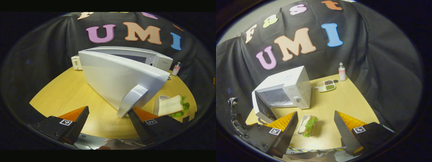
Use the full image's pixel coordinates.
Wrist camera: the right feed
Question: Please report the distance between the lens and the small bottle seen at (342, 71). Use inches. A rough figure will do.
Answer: 24

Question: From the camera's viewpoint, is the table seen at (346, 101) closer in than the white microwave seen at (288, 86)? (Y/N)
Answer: N

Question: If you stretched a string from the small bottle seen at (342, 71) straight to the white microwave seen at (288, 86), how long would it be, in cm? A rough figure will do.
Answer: 46

